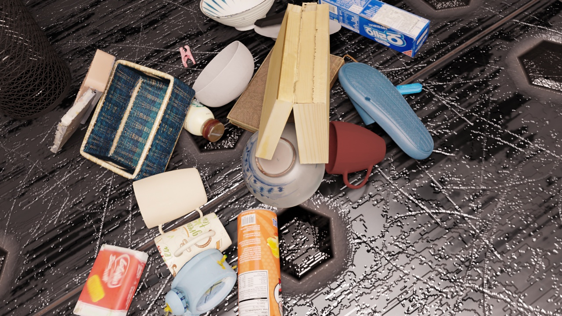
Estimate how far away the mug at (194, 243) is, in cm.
60.7
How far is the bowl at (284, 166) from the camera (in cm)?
66.3
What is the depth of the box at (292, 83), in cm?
63.7
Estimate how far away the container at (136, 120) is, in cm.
72.0
